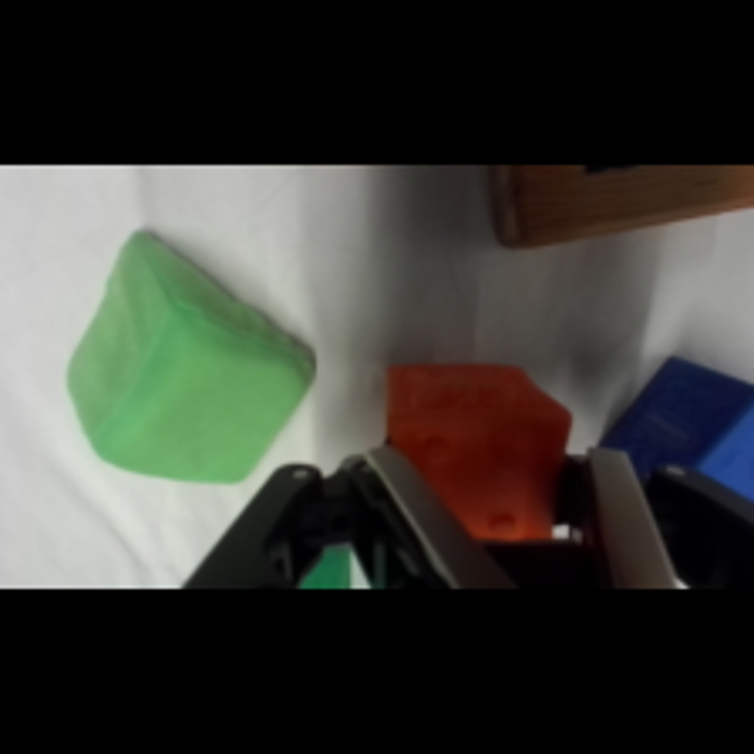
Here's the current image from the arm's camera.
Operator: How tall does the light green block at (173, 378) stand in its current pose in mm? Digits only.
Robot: 46
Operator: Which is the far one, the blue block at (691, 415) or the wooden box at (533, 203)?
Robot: blue block
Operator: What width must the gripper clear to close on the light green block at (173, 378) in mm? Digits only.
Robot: 92
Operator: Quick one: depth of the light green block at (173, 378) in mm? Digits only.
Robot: 152
